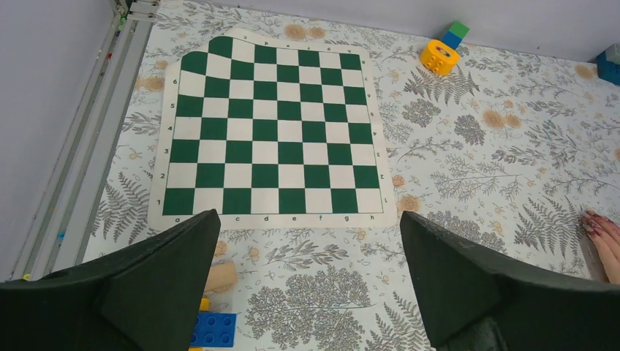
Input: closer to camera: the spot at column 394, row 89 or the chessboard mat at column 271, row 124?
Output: Pretty sure it's the chessboard mat at column 271, row 124.
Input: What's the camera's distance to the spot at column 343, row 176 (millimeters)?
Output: Around 460 millimeters.
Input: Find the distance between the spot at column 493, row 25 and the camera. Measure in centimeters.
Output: It's 60.8 centimeters away.
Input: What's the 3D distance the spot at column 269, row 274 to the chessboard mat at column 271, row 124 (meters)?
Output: I get 0.218 meters.
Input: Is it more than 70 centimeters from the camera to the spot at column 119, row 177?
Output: no
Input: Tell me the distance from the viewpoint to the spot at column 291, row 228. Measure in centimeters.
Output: Around 41.7 centimeters.
